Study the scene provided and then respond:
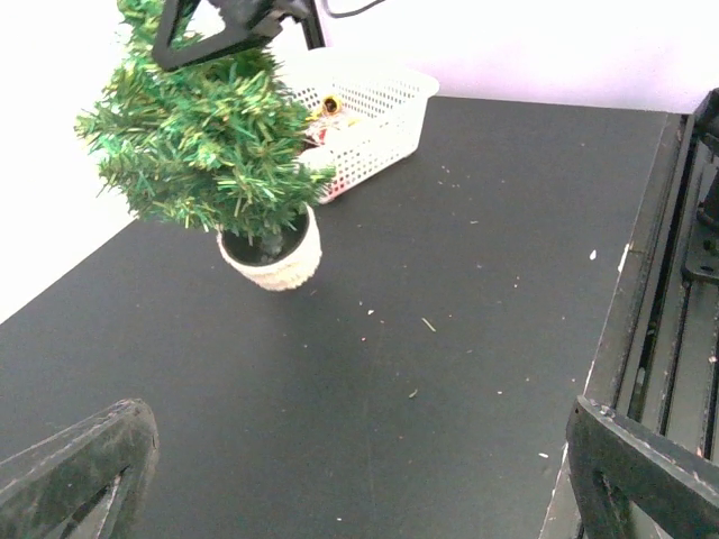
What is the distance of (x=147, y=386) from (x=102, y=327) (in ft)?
0.453

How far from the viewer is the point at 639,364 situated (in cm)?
39.2

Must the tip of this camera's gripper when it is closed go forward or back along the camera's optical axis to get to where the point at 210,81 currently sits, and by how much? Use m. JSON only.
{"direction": "forward", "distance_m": 0.209}

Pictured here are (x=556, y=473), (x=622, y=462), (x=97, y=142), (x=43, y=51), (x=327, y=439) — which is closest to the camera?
(x=622, y=462)

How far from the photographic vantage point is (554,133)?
66.4 cm

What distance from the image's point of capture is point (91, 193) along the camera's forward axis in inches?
26.44

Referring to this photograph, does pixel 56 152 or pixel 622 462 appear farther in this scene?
pixel 56 152

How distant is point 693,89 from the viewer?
669 millimetres

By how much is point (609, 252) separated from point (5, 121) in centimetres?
75.4

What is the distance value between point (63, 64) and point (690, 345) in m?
0.810

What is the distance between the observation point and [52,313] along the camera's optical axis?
23.61 inches

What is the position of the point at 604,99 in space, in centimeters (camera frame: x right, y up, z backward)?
(41.5, 29.5, -74.3)

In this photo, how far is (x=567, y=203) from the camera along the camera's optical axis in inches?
21.69

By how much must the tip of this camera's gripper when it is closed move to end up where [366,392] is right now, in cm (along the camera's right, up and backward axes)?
(0.5, -8.1, -32.7)

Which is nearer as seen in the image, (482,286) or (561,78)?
(482,286)

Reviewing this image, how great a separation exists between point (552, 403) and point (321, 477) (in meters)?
0.208

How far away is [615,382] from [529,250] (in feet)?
0.575

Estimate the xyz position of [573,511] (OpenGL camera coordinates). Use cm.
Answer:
(15.6, -17.6, -32.1)

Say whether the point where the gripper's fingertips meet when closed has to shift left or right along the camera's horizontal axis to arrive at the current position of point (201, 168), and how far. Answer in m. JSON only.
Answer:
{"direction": "left", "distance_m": 0.110}

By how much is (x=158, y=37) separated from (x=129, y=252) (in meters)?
0.448

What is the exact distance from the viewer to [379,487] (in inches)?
14.15

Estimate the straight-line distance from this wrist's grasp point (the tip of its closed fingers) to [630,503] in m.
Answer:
0.052

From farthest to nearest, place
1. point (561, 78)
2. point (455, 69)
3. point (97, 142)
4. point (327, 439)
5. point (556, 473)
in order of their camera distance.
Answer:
point (455, 69) > point (561, 78) > point (327, 439) > point (556, 473) > point (97, 142)

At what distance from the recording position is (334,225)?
0.613m

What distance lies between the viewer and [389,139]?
63.8 cm

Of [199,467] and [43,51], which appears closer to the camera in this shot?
[199,467]

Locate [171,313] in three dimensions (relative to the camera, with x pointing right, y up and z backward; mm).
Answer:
(-238, -52, -553)
